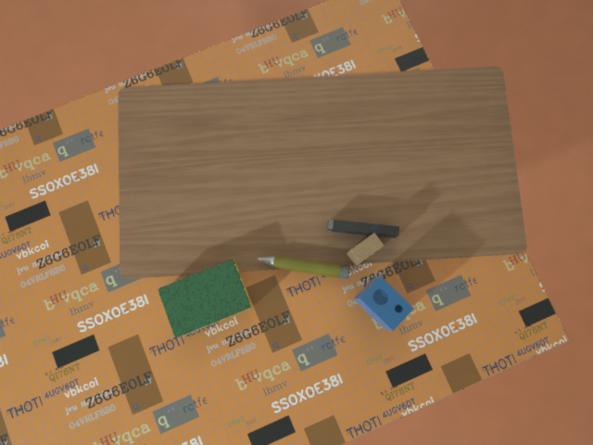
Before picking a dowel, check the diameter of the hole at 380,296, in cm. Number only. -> 2
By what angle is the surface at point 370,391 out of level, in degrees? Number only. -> 0
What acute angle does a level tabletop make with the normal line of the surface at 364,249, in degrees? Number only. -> 90
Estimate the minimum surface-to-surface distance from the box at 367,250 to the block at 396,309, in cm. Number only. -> 3
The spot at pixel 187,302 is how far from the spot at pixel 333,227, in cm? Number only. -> 23
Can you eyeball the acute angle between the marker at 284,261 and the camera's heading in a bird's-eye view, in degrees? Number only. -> 84
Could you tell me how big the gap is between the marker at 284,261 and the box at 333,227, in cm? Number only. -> 5
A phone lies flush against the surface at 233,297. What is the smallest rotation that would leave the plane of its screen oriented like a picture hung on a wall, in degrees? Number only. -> 90
